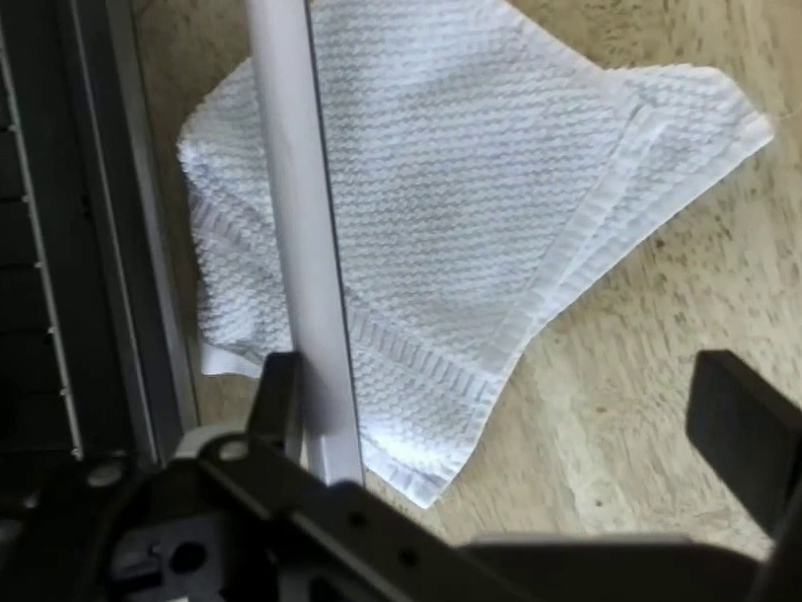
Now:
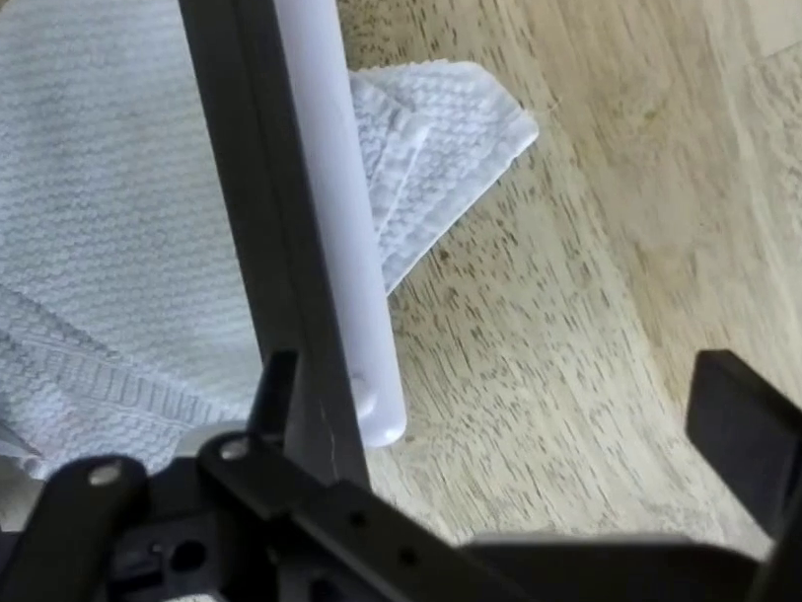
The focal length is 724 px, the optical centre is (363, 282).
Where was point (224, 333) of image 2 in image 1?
[458, 290]
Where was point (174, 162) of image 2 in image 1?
[435, 139]
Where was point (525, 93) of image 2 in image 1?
[760, 100]
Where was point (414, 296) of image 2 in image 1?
[626, 278]
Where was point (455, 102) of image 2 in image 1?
[695, 102]
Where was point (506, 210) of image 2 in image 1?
[725, 207]
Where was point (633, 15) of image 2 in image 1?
out of view
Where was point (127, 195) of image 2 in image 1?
[393, 164]
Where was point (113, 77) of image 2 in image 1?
[397, 63]
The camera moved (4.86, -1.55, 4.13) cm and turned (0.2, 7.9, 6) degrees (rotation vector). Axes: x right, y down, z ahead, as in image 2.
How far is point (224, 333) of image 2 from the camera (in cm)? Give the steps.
Same point in image 1: (458, 290)
Lens distortion: small
With the camera's turn undone = (458, 290) rotated by (-0.2, -7.9, -6) degrees = (358, 288)
Shift in x = 358 - 224 = 134 px
Pixels from centre = 358 - 363 = -5 px
Depth = (focal length * move right - pixels from centre * move ahead) / shift = (724 * 4.86 - (-5) * 4.13) / 134 = (3518.64 - (-20.65)) / 134 = 3539.29 / 134 = 26.4 cm
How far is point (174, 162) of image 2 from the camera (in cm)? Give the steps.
Same point in image 1: (435, 139)
Lens distortion: small
With the camera's turn undone = (435, 139) rotated by (-0.2, -7.9, -6) degrees = (320, 141)
Shift in x = 320 - 174 = 146 px
Pixels from centre = 320 - 363 = -43 px
Depth = (focal length * move right - pixels from centre * move ahead) / shift = (724 * 4.86 - (-43) * 4.13) / 146 = (3518.64 - (-177.59)) / 146 = 3696.23 / 146 = 25.3 cm
